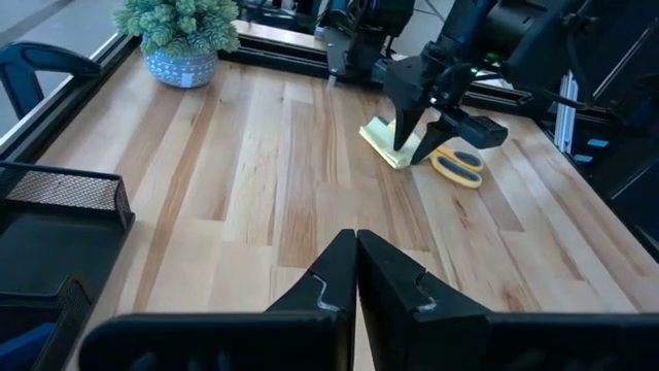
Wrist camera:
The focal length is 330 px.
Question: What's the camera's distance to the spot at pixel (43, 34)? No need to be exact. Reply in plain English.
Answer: Around 212 cm.

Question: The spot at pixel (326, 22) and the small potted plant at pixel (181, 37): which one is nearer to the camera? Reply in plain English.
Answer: Going with the small potted plant at pixel (181, 37).

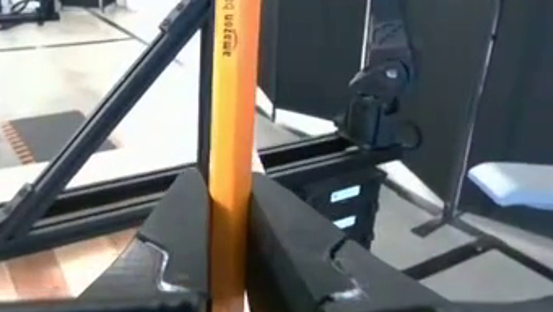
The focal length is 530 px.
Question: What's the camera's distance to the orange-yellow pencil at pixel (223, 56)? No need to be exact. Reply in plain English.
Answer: Around 9 cm.

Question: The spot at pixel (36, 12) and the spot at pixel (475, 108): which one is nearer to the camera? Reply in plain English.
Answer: Going with the spot at pixel (36, 12).

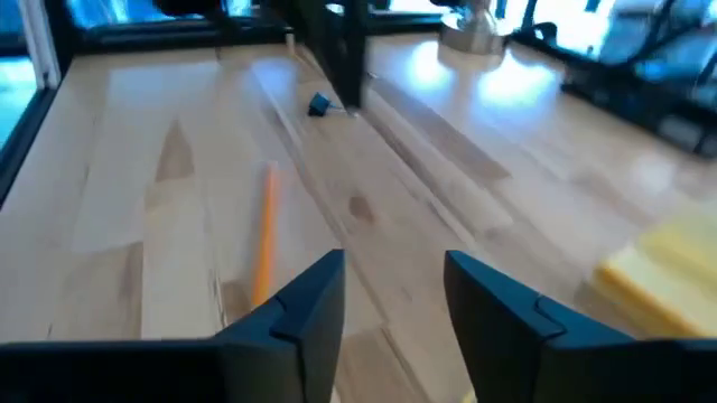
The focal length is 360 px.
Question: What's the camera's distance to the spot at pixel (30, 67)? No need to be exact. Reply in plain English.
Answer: Around 47 cm.

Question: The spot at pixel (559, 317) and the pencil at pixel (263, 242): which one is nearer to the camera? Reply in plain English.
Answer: Going with the spot at pixel (559, 317).

